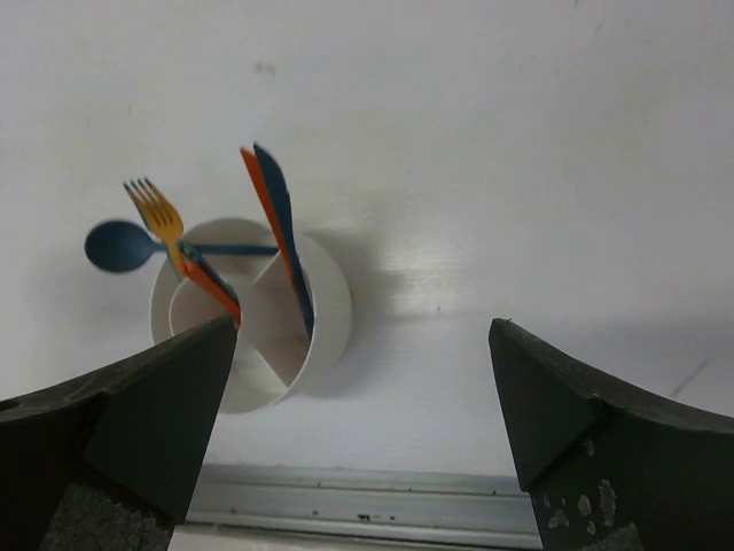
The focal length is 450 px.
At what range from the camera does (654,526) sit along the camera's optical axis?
6.1 cm

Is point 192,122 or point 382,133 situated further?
point 192,122

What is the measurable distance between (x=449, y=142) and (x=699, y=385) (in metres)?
0.26

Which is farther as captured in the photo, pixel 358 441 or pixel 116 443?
pixel 358 441

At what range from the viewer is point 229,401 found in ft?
1.16

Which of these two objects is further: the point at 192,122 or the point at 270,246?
the point at 192,122

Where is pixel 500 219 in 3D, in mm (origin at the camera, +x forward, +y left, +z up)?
(362, -99, 42)

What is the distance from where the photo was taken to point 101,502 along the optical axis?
84mm

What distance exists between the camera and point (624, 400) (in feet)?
0.26

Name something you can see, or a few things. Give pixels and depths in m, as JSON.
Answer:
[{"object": "spoon", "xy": [120, 246], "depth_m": 0.336}, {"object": "holder", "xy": [332, 310], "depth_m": 0.333}]

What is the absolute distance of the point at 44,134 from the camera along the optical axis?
54.2 cm

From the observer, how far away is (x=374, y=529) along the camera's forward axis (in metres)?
0.39

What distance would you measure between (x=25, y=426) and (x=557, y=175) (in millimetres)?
356

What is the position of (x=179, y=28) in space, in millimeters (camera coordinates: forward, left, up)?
(480, 213, 263)

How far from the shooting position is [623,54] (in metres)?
0.34

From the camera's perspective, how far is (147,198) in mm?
311

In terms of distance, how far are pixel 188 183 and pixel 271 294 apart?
8.09 inches

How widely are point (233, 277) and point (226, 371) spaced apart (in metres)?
0.19
